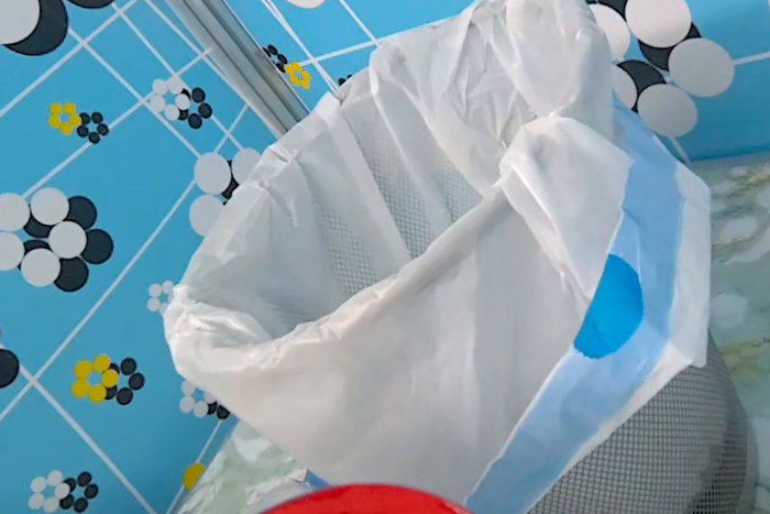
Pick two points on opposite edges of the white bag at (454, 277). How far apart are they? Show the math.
Real size ≈ 18.5 cm
Edges: (269, 437), (637, 121)
Apparent size = √((637 − 269)² + (437 − 121)²) = 485 px
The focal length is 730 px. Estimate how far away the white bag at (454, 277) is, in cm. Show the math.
Distance from the camera = focal length × real size ÷ apparent size = 730 × 18.5 ÷ 485 = 27.8 cm
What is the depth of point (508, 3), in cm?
38.7
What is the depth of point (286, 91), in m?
0.922
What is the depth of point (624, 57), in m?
0.660
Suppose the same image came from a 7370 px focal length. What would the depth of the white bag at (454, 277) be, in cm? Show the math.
Distance from the camera = focal length × real size ÷ apparent size = 7370 × 18.5 ÷ 485 = 281.1 cm
